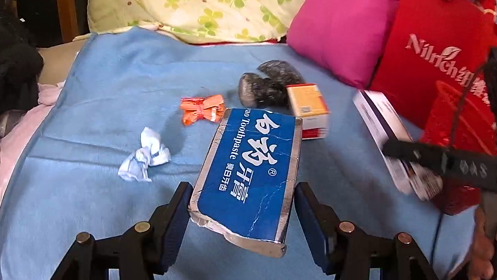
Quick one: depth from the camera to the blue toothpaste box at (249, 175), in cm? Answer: Around 11.4 cm.
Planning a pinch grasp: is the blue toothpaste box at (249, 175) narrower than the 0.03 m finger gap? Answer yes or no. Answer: No.
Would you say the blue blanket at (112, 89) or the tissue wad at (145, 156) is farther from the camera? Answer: I think the blue blanket.
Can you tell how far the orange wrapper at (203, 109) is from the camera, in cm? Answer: That's 32.2 cm.
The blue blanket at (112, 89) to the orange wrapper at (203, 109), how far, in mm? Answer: About 251 mm apart.
